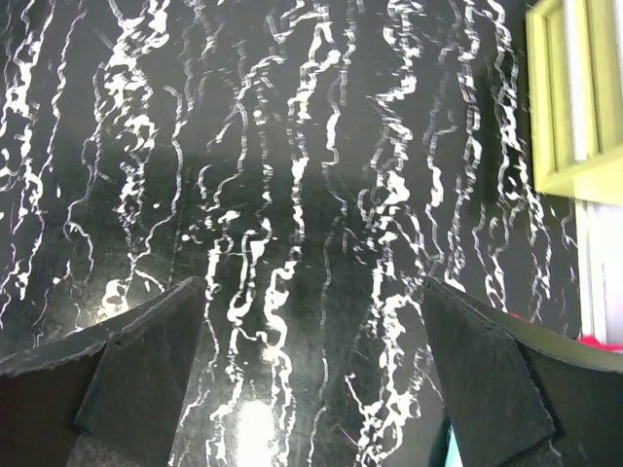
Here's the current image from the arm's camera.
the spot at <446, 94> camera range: 51 cm
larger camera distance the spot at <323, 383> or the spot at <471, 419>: The spot at <323, 383>
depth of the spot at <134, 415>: 9 cm
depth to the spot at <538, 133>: 51 cm
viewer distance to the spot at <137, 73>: 45 cm
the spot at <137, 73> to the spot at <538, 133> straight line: 52 cm
